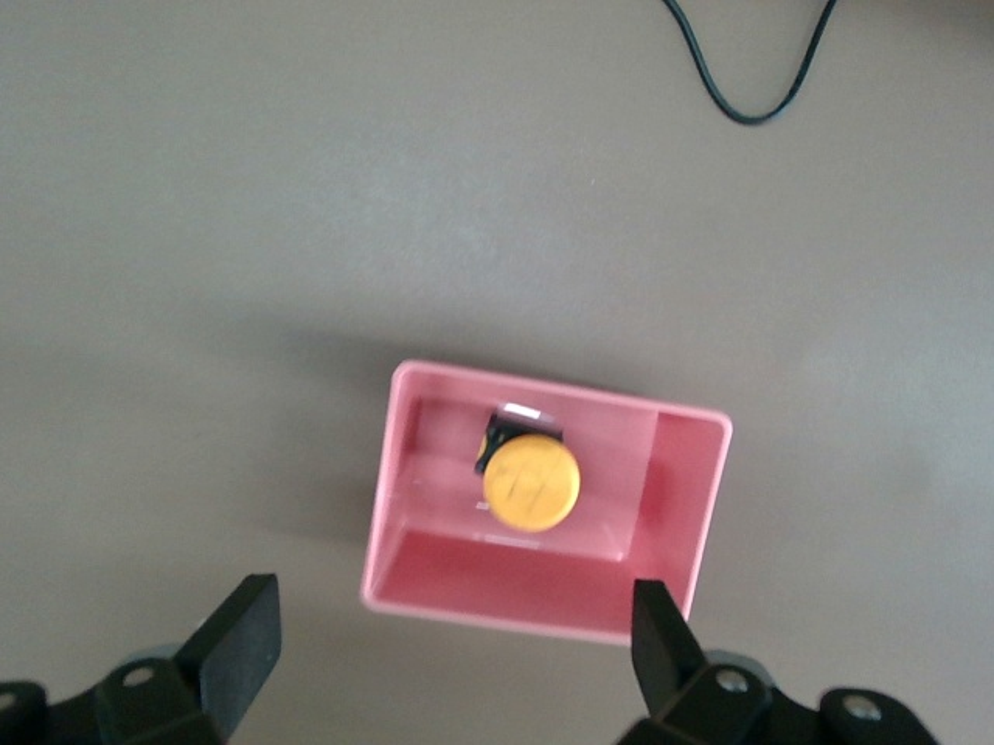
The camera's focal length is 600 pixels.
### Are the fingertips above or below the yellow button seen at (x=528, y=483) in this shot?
The fingertips appear below the yellow button seen at (x=528, y=483) in the shot.

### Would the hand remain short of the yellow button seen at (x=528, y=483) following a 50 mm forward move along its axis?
yes

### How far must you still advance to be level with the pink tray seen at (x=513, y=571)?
Something like 135 mm.

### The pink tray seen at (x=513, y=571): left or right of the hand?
Should be right.

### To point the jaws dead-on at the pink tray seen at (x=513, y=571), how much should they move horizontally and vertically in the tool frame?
Shift 18 mm to the right and 56 mm down.

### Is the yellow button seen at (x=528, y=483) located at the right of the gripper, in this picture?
yes

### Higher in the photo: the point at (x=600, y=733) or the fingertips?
The fingertips are higher in the photo.

